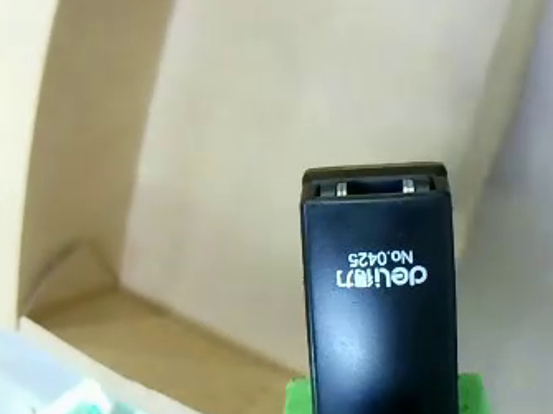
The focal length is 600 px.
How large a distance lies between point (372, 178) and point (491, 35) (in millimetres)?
175

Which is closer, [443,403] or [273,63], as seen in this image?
[443,403]

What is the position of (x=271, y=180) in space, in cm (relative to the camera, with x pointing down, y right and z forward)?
(-1.3, -0.3, 30.5)

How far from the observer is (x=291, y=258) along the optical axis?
0.307 meters

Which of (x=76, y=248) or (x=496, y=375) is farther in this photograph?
(x=76, y=248)

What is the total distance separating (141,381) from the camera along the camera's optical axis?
0.257m

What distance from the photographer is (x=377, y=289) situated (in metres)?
0.104

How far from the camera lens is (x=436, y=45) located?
0.853 ft

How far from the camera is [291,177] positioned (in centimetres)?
30.0

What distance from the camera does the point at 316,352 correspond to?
0.106m

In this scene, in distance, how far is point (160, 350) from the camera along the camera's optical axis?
296 millimetres

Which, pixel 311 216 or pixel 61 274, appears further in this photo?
pixel 61 274

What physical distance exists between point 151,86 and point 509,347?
0.231 m

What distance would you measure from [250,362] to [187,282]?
0.191 ft

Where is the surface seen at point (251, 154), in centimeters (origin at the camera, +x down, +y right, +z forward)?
(-2.7, -1.3, 30.8)

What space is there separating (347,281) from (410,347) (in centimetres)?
1.6

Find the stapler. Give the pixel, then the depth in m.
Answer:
(378,340), 0.104 m

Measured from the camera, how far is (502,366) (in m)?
0.267
